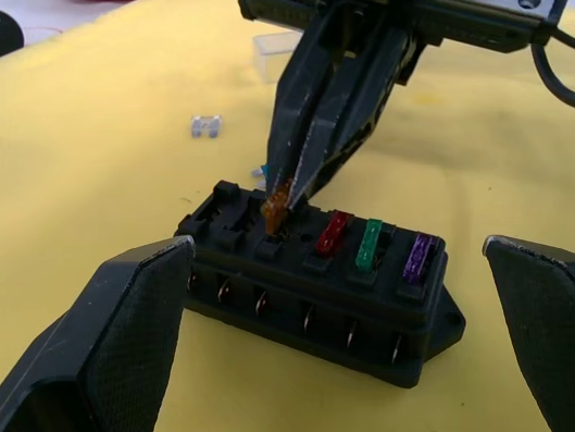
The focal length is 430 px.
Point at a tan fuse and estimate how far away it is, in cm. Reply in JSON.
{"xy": [275, 211], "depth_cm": 14.2}
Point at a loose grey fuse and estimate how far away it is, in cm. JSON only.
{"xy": [207, 125], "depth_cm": 25.4}
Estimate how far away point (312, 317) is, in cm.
13.8
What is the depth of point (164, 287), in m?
0.083
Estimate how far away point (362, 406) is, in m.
0.131
